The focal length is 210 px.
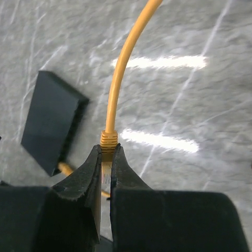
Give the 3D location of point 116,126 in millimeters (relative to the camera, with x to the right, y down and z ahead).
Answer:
(-14, 1, 299)

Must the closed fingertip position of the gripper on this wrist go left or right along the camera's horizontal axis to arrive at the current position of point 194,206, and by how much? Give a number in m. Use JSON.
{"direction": "right", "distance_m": 0.023}

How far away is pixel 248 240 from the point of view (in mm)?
227

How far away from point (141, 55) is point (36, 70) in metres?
0.22

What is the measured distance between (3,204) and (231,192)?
0.25 metres

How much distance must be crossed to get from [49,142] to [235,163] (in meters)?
0.28

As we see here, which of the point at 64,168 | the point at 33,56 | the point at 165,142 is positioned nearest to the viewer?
the point at 165,142

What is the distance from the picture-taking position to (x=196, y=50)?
0.23 metres

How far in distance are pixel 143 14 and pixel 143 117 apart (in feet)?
0.56

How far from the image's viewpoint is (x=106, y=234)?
0.07 m

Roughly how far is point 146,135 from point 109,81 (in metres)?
0.09

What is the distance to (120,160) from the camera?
11.2cm

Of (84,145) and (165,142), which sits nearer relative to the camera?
(165,142)

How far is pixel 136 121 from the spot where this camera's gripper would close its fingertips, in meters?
0.14

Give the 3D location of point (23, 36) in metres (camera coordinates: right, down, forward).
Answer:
(-0.194, -0.171, 0.379)

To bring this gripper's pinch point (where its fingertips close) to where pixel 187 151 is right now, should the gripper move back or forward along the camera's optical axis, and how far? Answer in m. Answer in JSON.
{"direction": "forward", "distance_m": 0.102}

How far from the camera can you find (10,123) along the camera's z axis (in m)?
0.45

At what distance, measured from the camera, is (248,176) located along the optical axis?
0.22 m

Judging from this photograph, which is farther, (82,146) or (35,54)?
(35,54)

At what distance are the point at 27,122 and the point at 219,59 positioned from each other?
32.6 centimetres

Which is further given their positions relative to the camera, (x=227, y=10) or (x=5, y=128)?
(x=5, y=128)

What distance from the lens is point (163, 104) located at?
258 millimetres

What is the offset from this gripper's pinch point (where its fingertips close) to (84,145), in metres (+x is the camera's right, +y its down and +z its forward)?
(-0.057, 0.015, 0.190)

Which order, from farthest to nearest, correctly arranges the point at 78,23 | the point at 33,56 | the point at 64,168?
the point at 33,56 > the point at 64,168 > the point at 78,23

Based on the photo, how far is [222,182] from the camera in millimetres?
236

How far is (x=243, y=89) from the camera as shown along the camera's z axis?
0.694 ft

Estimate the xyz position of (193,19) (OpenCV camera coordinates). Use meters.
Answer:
(0.073, -0.115, 0.225)
